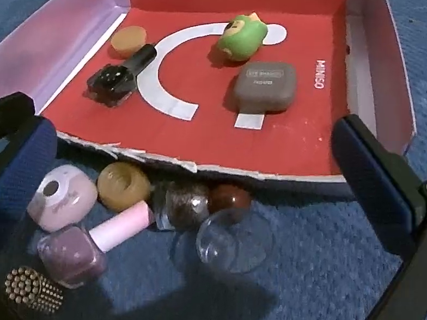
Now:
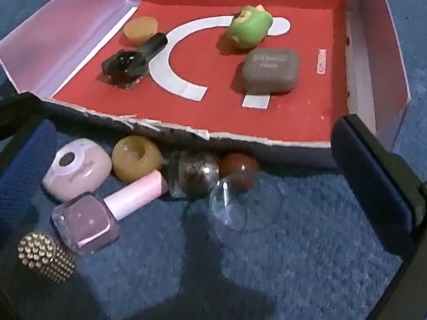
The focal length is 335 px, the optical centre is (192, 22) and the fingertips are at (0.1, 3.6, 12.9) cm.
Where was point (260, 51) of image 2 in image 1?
[254, 65]
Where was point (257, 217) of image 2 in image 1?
[249, 250]
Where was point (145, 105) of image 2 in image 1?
[133, 126]
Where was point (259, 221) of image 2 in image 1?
[251, 254]
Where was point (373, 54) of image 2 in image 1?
[374, 63]
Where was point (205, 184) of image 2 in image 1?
[194, 217]
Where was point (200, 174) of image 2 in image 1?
[188, 207]
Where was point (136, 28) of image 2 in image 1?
[124, 38]
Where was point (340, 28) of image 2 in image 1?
[340, 35]
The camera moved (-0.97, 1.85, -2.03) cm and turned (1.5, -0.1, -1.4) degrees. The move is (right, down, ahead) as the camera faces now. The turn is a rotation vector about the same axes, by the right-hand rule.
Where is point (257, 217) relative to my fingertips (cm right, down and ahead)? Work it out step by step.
Match in image 1: (249, 250)
Lens distortion: too large to triangulate
Depth by eye ≈ 17.8 cm
Right of the camera ≈ 4.0 cm
Down from the camera ≈ 12.0 cm
From the fingertips = (right, down, depth) - fingertips = (4.0, 12.0, 17.8) - (0.1, 3.6, 12.9) = (3.9, 8.4, 4.9) cm
Would closing now pinch that exact spot? no
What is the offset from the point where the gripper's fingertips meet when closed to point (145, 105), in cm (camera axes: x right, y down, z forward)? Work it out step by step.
Match in image 1: (133, 126)
Lens distortion: too large to triangulate
Depth by eye ≈ 27.7 cm
Right of the camera ≈ -4.0 cm
Down from the camera ≈ 7.0 cm
From the fingertips = (right, down, depth) - fingertips = (-4.0, 7.0, 27.7) - (0.1, 3.6, 12.9) = (-4.1, 3.4, 14.8) cm
Would closing now pinch that exact spot? no
